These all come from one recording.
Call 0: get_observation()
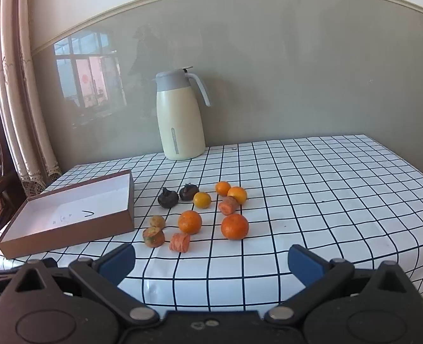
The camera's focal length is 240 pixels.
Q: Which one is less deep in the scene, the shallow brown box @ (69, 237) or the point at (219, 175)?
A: shallow brown box @ (69, 237)
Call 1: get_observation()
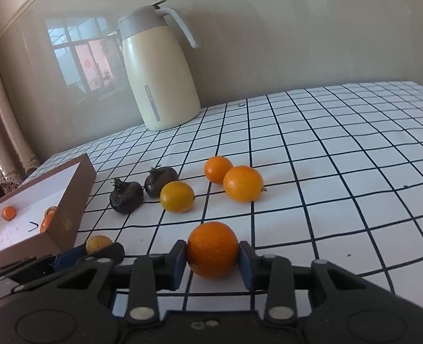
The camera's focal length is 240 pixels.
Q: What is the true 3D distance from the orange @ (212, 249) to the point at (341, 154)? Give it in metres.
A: 0.200
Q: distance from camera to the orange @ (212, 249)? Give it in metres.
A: 0.126
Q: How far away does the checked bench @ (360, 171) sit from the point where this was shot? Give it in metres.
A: 0.208
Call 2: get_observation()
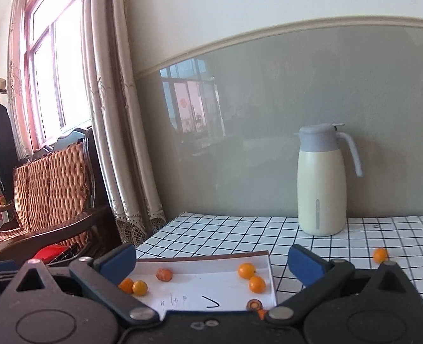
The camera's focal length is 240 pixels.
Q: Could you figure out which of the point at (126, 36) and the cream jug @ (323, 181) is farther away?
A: point at (126, 36)
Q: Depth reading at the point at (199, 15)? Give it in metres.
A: 0.658
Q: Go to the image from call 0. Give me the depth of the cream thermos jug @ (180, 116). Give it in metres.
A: 0.654
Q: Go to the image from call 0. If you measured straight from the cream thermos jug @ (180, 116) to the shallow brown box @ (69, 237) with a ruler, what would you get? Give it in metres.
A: 0.433
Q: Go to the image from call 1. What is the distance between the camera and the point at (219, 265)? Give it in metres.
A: 0.125
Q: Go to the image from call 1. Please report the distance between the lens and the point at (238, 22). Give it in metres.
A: 0.453
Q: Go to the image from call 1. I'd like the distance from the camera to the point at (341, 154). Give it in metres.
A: 0.243
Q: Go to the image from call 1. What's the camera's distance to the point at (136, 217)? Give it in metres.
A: 0.248
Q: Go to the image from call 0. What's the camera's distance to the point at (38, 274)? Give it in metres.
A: 0.066
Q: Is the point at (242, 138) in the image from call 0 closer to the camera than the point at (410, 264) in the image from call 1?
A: No
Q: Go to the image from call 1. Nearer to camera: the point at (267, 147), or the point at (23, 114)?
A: point at (267, 147)
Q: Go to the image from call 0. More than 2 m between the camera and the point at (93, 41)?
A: No
